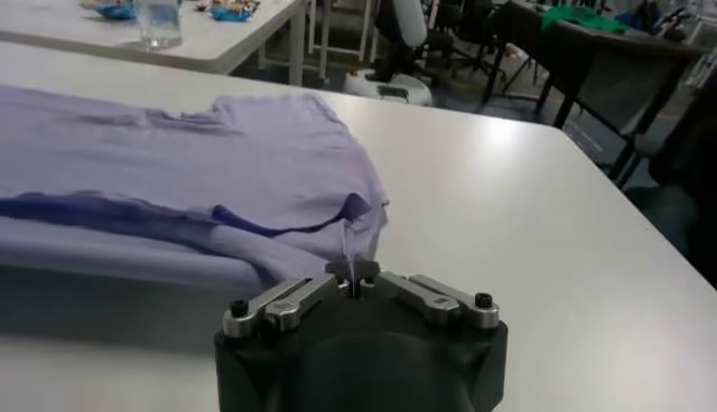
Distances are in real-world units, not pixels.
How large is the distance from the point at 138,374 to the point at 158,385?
0.016 m

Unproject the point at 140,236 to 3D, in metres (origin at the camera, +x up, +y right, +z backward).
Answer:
(-0.021, -0.157, -0.258)

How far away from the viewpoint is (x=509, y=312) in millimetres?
292

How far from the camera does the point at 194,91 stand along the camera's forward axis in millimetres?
584

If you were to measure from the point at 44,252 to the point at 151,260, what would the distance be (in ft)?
0.220

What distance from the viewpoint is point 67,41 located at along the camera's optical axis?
65.0cm

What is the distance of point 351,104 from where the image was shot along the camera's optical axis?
0.615m

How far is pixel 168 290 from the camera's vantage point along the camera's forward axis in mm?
281

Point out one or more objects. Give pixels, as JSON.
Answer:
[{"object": "shirt", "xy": [201, 168]}]

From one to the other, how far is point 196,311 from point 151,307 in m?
0.031

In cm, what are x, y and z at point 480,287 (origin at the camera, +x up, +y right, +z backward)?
(-6.7, 10.0, -31.0)

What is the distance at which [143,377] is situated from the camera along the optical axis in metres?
0.226

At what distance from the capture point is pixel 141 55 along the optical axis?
65.6 cm

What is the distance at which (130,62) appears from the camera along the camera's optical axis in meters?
0.655

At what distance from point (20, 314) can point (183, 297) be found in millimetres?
102

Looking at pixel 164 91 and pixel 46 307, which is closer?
pixel 46 307

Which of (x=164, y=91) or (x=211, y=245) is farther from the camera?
(x=164, y=91)
